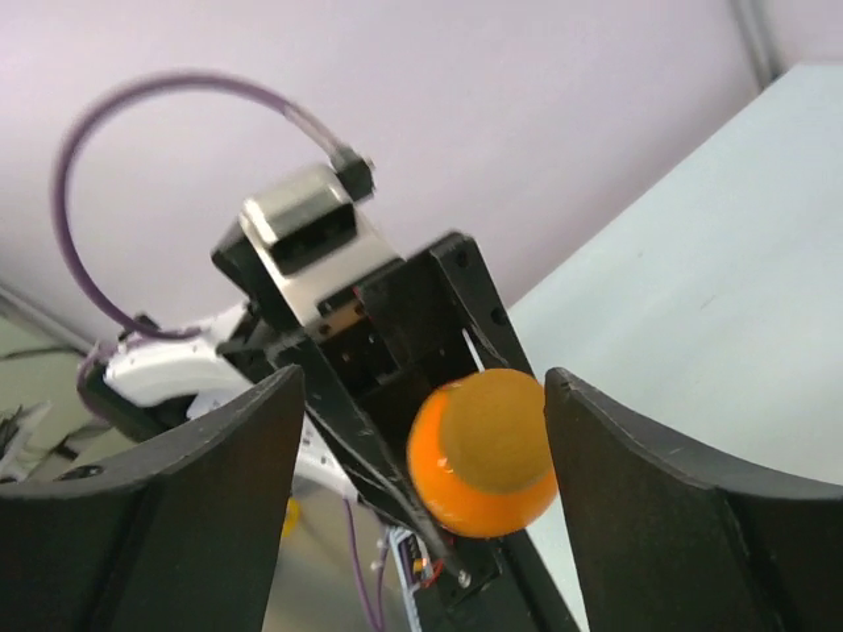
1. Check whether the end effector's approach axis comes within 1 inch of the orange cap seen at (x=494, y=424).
No.
